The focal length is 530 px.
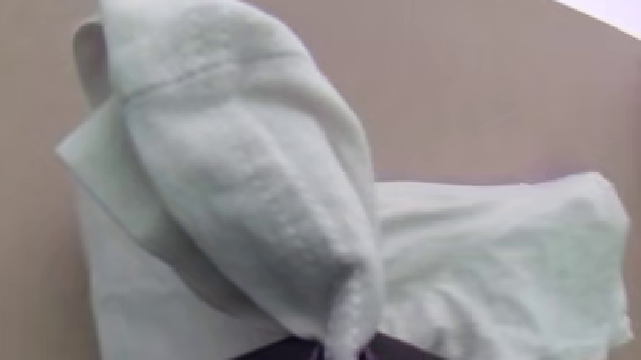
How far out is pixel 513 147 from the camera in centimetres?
42.1

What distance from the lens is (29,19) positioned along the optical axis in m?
0.26

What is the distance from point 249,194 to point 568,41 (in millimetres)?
506

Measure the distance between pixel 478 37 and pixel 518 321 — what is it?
0.785 feet

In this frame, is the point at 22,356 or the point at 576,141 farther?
the point at 576,141

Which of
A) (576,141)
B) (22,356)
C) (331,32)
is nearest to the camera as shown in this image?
(22,356)

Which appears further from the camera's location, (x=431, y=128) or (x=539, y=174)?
(x=539, y=174)

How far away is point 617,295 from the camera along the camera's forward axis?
1.190 ft

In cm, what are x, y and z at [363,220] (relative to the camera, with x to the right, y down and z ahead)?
(0.9, 0.8, 10.7)

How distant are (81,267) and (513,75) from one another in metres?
0.38

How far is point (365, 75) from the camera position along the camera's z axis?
0.36 meters

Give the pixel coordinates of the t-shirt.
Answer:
[237,131]

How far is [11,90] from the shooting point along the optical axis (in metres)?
0.25

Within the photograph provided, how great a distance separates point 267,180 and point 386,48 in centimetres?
30.0

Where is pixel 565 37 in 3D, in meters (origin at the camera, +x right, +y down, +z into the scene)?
(0.255, -0.152, 0.497)

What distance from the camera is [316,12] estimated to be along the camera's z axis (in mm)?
354

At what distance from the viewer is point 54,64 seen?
26.6cm

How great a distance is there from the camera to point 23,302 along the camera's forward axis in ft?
0.77
